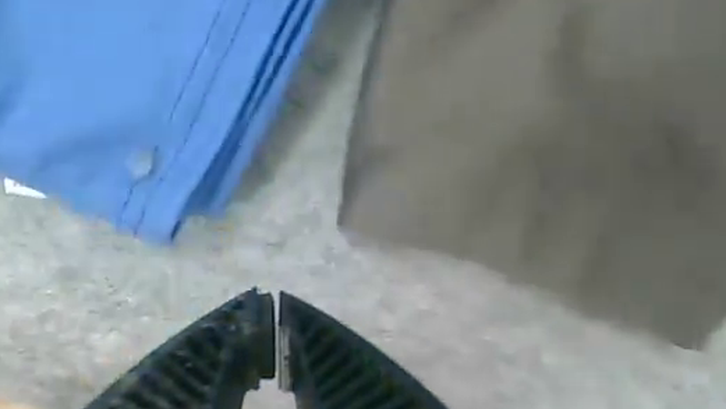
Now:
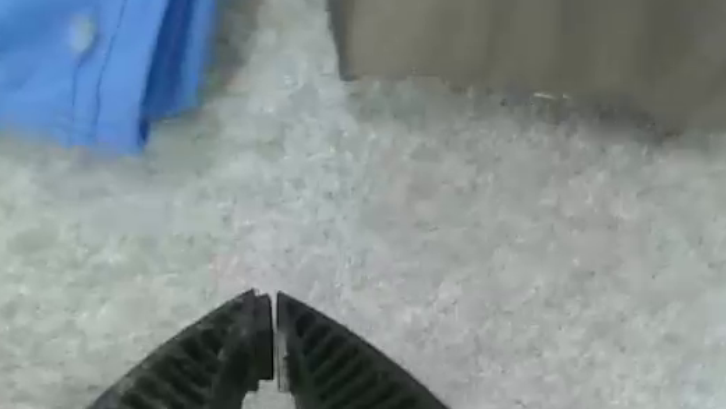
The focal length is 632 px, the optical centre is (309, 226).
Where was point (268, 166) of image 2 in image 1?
[265, 262]
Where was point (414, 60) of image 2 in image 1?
[397, 227]
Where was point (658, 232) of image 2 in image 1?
[577, 384]
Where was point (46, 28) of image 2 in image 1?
[117, 144]
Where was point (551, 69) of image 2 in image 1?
[511, 250]
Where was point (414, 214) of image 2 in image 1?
[376, 323]
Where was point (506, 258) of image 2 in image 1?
[443, 373]
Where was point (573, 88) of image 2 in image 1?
[527, 268]
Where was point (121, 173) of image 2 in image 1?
[151, 240]
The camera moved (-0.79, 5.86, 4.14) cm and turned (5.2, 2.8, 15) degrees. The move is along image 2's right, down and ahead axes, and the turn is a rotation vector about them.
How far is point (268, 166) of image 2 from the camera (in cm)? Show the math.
In image 1: (265, 262)
Lens distortion: small
Without the rotation = (265, 262) rotated by (-5.2, -2.8, -15) degrees = (252, 334)
Parallax in y = 334 − 166 = 168 px
Pixels from centre = 334 − 226 = 108 px
Depth = (focal length × move down − pixels from centre × move ahead) / parallax = (632 × 5.86 − 108 × 4.14) / 168 = (3703.52 − 447.12) / 168 = 3256.4 / 168 = 19.4 cm
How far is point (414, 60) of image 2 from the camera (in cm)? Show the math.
In image 1: (397, 227)
Lens distortion: small
Without the rotation = (397, 227) rotated by (-5.2, -2.8, -15) degrees = (371, 265)
Parallax in y = 265 − 60 = 205 px
Pixels from centre = 265 − 226 = 39 px
Depth = (focal length × move down − pixels from centre × move ahead) / parallax = (632 × 5.86 − 39 × 4.14) / 205 = (3703.52 − 161.46) / 205 = 3542.06 / 205 = 17.3 cm
